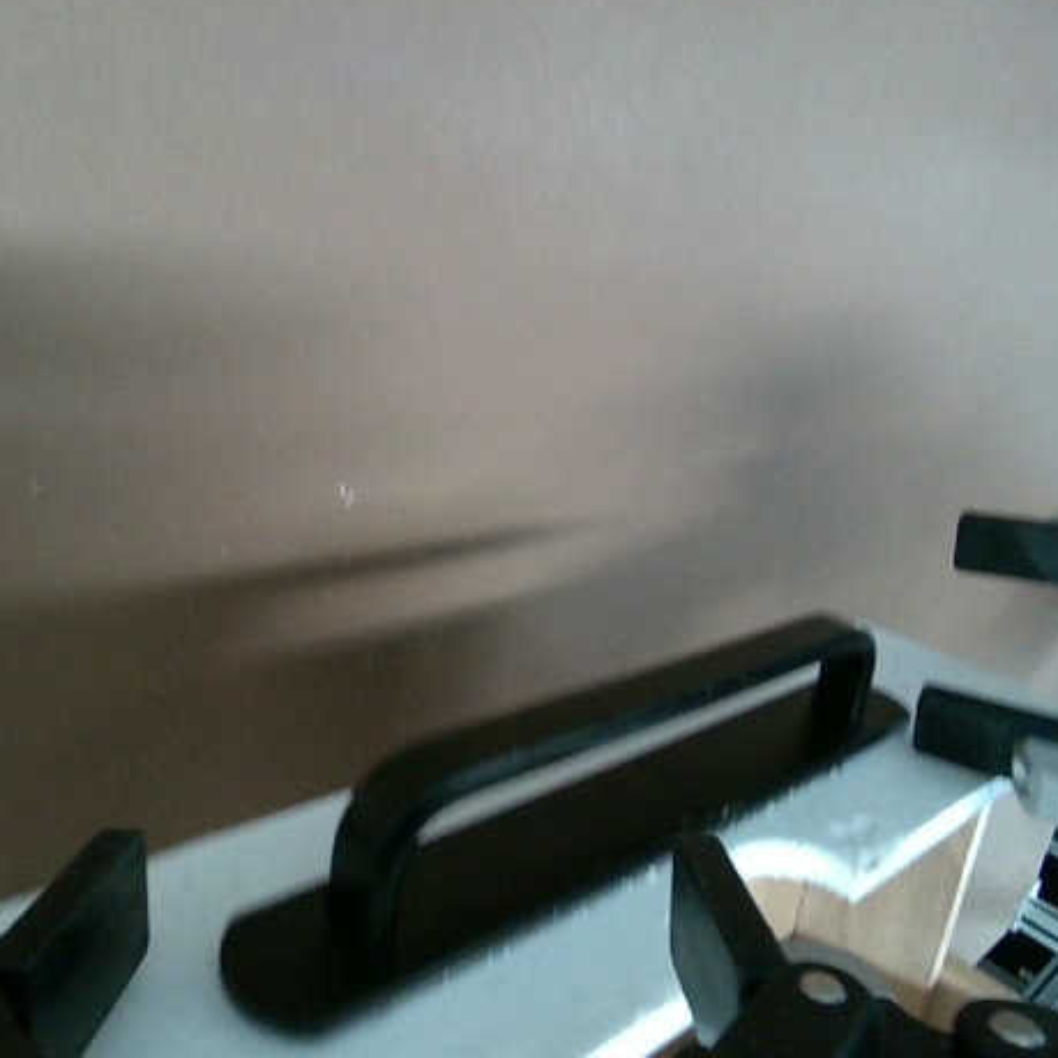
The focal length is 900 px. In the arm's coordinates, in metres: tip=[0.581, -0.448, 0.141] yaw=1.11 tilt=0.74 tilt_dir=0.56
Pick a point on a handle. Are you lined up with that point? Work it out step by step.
Handle: at (439, 771)
Going straight down, the gripper lands at: (132, 560)
Error right in the picture ≈ 0.021 m
Error up in the picture ≈ -0.005 m
Picture right, in the arm's axes = (cos(yaw), sin(yaw)) = (cos(1.11), sin(1.11)) = (0.445, 0.896)
Picture up, in the arm's axes = (-sin(yaw), cos(yaw)) = (-0.896, 0.445)
Move = error right × picture right + error up × picture up = 0.021 × (0.445, 0.896) + (-0.005) × (-0.896, 0.445) = (0.014, 0.017) m
New position = tip + move = (0.581, -0.448) + (0.014, 0.017) = (0.595, -0.431) m
Length of the move = √(0.014² + 0.017²) = 0.022 m
Lined up (within 0.02 m)? 0.022 ≥ 0.02, so no
